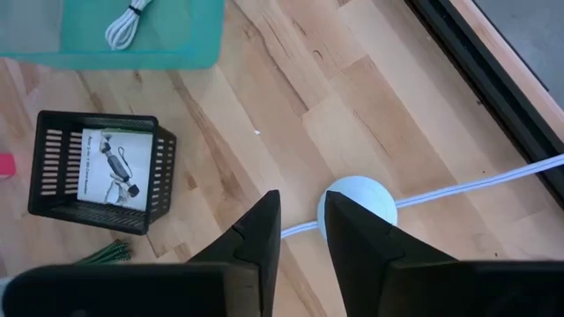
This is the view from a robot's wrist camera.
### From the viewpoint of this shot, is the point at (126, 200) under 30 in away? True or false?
True.

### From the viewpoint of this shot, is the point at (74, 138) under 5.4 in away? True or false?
False.

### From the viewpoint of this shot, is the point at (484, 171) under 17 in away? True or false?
True.

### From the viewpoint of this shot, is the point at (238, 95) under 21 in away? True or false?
True.

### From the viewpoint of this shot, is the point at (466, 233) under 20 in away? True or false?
True.

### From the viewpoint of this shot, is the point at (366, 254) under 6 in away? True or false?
True.

